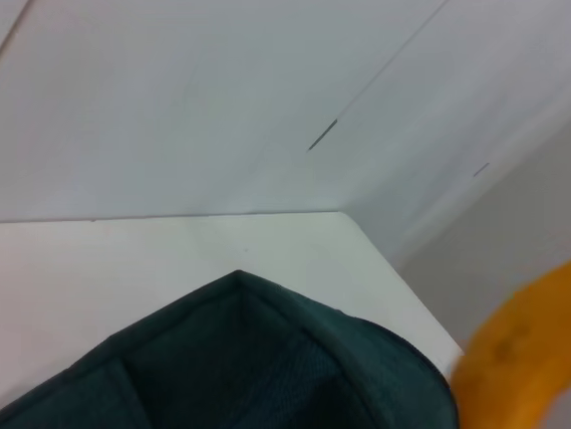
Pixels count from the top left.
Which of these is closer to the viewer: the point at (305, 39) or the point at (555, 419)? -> The point at (305, 39).
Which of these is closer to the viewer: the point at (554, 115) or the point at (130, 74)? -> The point at (130, 74).
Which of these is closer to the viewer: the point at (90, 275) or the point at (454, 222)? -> The point at (90, 275).
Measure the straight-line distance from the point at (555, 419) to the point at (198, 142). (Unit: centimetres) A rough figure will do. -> 138 centimetres.
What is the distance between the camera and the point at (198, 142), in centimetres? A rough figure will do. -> 49 centimetres.
